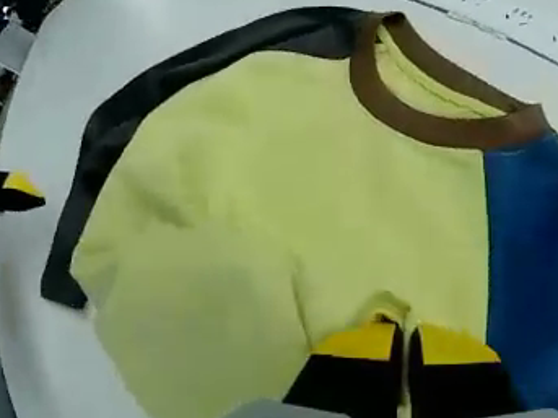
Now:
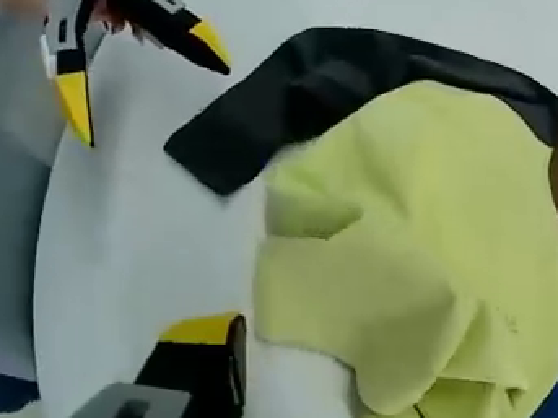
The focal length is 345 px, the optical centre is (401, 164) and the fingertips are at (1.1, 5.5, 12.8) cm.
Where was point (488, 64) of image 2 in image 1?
[254, 24]
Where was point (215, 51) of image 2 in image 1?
[26, 190]
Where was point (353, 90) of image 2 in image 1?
[124, 141]
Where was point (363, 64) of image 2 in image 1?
[137, 110]
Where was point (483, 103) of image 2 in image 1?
[249, 65]
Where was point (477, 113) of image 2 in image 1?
[247, 79]
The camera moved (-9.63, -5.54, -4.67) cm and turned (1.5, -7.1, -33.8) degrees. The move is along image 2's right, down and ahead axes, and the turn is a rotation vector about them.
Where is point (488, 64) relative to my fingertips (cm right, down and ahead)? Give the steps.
Same point in image 1: (254, 24)
Lens distortion: too large to triangulate
Estimated depth ≈ 31.0 cm
Right of the camera ≈ 8.2 cm
Down from the camera ≈ -9.5 cm
Offset = (right, down, depth) - fingertips = (8.2, -9.5, 31.0) - (1.1, 5.5, 12.8) = (7.1, -15.0, 18.2) cm
Between the fingers? no
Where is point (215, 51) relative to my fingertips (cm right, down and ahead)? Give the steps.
Same point in image 1: (26, 190)
Lens distortion: too large to triangulate
Estimated depth ≈ 23.1 cm
Right of the camera ≈ -14.6 cm
Down from the camera ≈ -8.8 cm
Offset = (right, down, depth) - fingertips = (-14.6, -8.8, 23.1) - (1.1, 5.5, 12.8) = (-15.7, -14.3, 10.3) cm
Between the fingers? no
